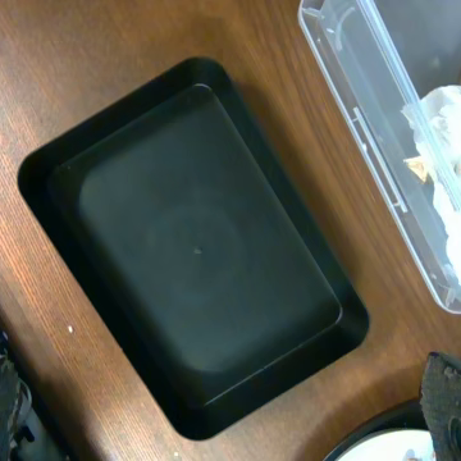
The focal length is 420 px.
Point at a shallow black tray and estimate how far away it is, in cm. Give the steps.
Pixel: (161, 197)
Opposite edges: (108, 108), (283, 391)
Span in pixels = √((283 − 108)² + (391 − 108)²) = 333 px
Actual span ≈ 28.1 cm
Depth = focal length × actual span ÷ span in pixels = 420 × 28.1 ÷ 333 = 35.4 cm
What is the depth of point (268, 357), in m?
0.380
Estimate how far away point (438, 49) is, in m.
0.370
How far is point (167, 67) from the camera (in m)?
0.360
